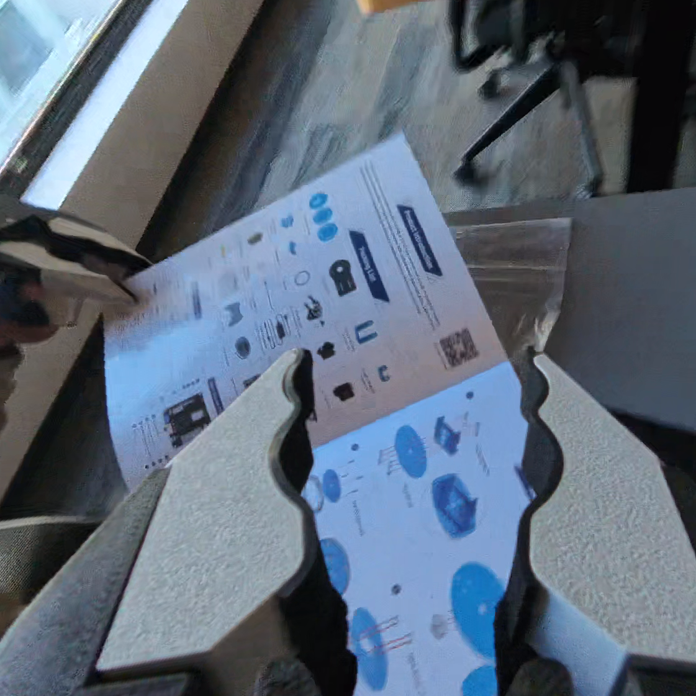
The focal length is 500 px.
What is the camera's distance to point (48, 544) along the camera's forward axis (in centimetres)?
54.7

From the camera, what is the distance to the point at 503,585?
0.249 m

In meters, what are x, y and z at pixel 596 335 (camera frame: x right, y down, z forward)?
(0.161, -0.007, 0.305)

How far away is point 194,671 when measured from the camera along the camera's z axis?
60 mm

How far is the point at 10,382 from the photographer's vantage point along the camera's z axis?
1.640 ft

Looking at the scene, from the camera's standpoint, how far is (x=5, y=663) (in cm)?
6.4

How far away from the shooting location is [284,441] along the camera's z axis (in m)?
0.100

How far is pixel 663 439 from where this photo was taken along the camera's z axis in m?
0.253

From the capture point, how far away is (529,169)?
4.800 feet

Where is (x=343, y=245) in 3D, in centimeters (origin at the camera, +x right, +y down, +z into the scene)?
(0.1, -7.3, 38.8)

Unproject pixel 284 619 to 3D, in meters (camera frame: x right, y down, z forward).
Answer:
(-0.008, 0.038, 0.067)

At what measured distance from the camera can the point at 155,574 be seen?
2.89 inches
